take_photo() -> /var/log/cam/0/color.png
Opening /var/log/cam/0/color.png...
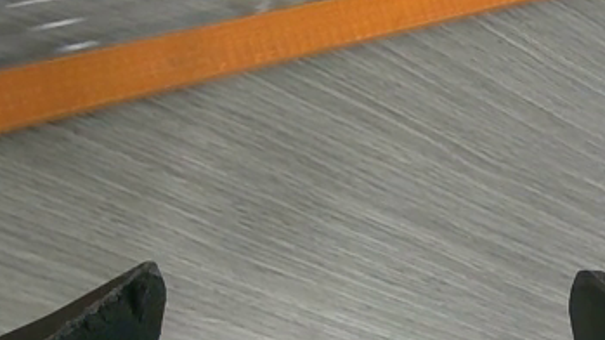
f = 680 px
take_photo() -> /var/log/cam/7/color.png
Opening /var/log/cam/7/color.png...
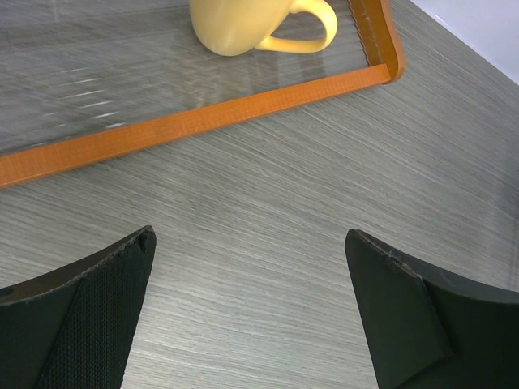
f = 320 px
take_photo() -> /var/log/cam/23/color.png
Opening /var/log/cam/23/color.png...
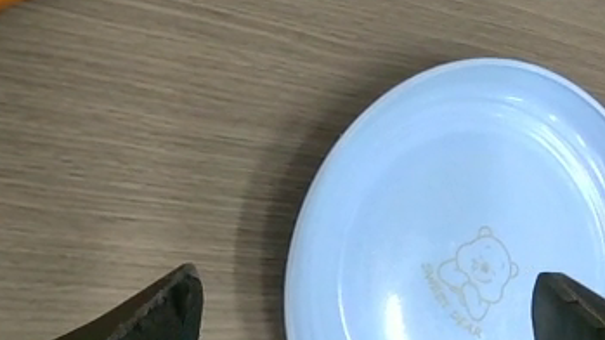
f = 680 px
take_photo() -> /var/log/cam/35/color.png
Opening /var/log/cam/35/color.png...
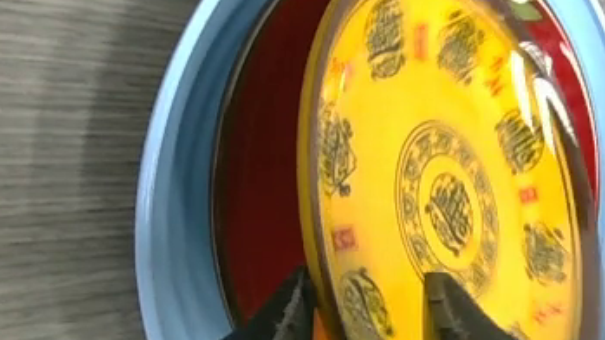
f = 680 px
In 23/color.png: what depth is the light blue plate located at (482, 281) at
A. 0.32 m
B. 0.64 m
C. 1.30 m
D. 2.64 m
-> A.
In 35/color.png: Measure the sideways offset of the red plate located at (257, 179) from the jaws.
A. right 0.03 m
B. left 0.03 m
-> B.
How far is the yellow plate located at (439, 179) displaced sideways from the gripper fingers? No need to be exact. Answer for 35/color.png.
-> Right 0.02 m.
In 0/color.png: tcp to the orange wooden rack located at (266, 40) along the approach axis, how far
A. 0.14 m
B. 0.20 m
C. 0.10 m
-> A.
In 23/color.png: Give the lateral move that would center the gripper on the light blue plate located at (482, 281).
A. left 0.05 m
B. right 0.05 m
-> B.
